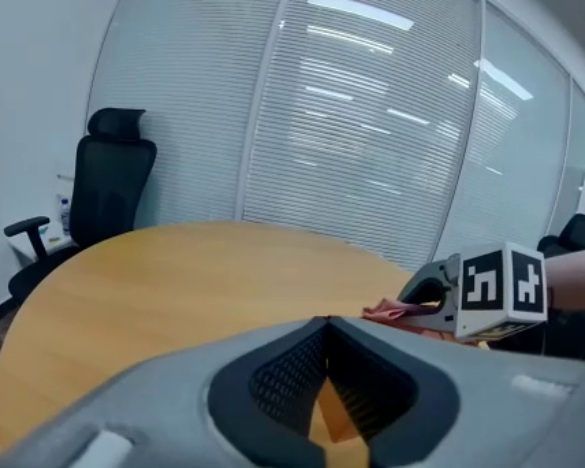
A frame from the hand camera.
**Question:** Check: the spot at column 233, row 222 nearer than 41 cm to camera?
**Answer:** Nope

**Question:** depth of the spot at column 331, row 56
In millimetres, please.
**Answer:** ~760 mm

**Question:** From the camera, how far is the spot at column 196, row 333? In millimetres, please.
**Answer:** ~327 mm

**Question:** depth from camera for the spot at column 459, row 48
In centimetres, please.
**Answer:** ~64 cm

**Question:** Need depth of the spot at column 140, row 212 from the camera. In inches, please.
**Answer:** ~43 in

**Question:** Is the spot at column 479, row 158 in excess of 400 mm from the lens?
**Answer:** Yep

